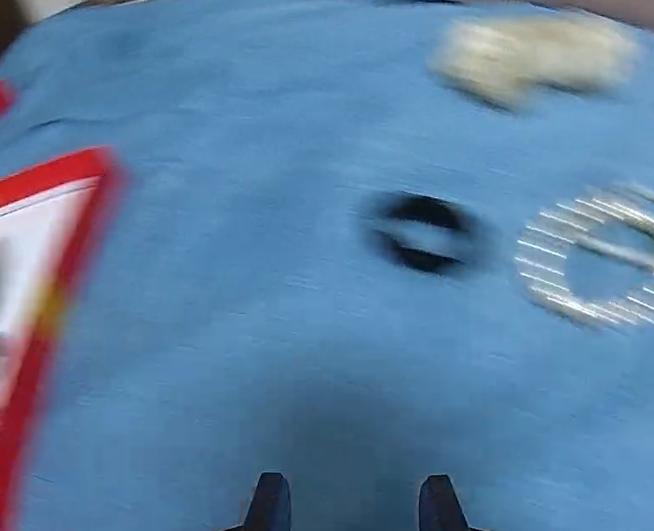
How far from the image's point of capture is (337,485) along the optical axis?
0.555 ft

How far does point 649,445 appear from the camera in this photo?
15.2 cm

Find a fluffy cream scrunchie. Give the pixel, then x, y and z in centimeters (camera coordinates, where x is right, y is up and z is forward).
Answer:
(530, 58), at (12.3, 13.4, 29.0)

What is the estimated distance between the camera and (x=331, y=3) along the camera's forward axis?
50.6 cm

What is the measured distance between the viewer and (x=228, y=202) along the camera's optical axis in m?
0.289

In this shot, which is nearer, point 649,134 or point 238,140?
point 649,134

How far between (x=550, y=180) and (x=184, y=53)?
0.359 m

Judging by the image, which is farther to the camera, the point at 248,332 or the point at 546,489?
the point at 248,332

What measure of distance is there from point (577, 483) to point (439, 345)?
0.250ft

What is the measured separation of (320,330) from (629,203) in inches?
6.18

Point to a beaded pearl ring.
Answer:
(615,257)

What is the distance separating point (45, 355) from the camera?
235 mm

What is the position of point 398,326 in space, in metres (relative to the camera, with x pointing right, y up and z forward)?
(0.029, -0.025, 0.210)

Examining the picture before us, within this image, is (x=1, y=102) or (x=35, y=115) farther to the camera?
(x=1, y=102)

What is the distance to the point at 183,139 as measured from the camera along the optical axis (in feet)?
1.167

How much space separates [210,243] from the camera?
0.270 metres

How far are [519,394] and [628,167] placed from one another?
153 millimetres

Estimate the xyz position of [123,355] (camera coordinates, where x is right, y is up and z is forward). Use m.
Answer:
(-0.098, -0.041, 0.234)

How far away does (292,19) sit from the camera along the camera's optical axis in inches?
18.57
